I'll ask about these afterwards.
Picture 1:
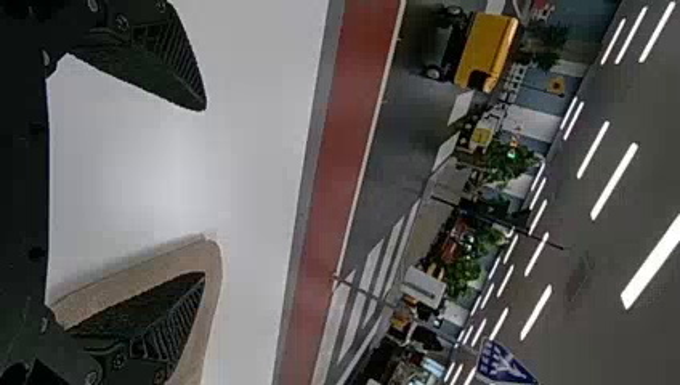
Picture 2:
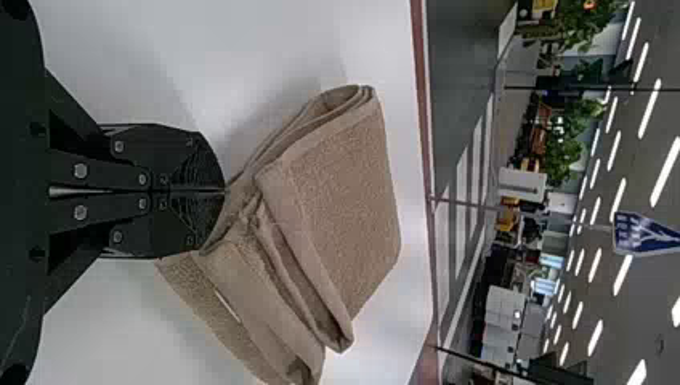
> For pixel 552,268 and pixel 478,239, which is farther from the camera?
Pixel 552,268.
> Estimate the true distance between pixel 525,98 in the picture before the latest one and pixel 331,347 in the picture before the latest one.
About 12.84 metres.
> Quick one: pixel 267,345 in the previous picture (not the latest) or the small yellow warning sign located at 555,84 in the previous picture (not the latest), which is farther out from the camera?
The small yellow warning sign located at 555,84 in the previous picture (not the latest).
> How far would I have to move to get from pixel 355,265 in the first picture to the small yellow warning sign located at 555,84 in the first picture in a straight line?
About 2.94 metres.
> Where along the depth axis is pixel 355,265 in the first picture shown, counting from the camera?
About 4.42 metres.
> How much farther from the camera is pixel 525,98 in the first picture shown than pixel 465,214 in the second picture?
8.05 metres.
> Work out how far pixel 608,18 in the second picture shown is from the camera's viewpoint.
About 7.36 metres.
